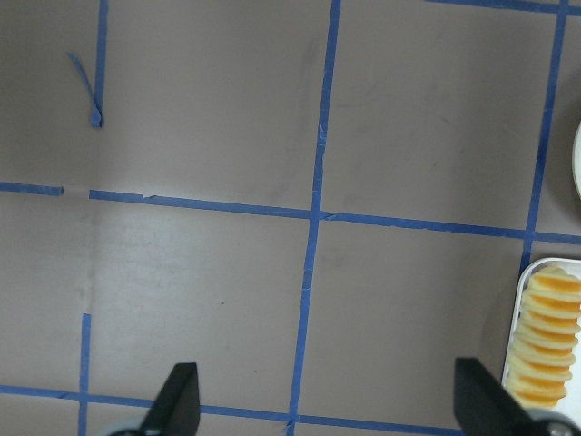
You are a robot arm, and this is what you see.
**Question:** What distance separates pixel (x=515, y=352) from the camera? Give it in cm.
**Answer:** 45.1

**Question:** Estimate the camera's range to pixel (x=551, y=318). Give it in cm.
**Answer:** 43.0

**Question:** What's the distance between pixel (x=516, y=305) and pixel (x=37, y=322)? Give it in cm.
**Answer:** 54.1

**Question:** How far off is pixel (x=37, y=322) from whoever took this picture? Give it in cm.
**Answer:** 48.3

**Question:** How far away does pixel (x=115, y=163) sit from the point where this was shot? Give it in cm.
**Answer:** 46.0

